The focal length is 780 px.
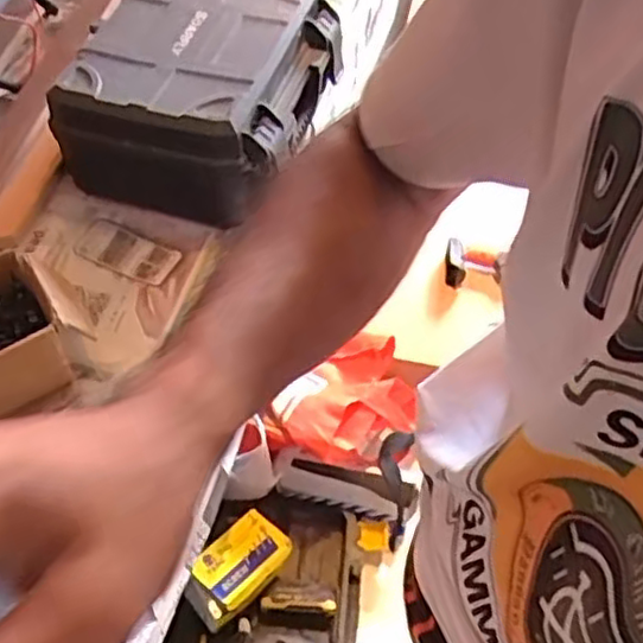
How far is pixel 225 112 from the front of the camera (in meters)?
0.69

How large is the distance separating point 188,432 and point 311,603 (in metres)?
1.11

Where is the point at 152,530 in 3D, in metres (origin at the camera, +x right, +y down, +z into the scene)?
(-0.047, 0.058, 0.213)

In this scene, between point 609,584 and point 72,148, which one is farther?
point 72,148

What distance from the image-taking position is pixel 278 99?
2.471 ft

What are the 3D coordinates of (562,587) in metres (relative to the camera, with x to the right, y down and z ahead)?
(0.103, 0.115, 0.351)

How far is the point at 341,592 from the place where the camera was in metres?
1.30

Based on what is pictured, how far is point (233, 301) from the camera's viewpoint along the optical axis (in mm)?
308

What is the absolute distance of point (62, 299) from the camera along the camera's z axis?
0.64m

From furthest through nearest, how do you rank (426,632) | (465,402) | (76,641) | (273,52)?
(273,52) > (426,632) > (465,402) > (76,641)

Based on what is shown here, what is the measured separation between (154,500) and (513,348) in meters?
0.22

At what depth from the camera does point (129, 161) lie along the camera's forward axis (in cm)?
74.4

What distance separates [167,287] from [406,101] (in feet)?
1.37

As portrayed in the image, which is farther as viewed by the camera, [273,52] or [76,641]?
[273,52]

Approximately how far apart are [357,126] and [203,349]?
0.17m

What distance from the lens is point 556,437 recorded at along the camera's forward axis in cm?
31.0

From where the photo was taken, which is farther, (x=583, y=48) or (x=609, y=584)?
(x=609, y=584)

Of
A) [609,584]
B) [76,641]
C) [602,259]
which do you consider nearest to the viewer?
[76,641]

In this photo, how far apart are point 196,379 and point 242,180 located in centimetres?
47.8

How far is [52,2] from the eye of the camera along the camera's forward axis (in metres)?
0.98

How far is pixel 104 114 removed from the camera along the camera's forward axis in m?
0.69

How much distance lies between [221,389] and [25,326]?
0.45 m

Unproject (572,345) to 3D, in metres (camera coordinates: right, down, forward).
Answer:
(0.094, 0.009, 0.307)
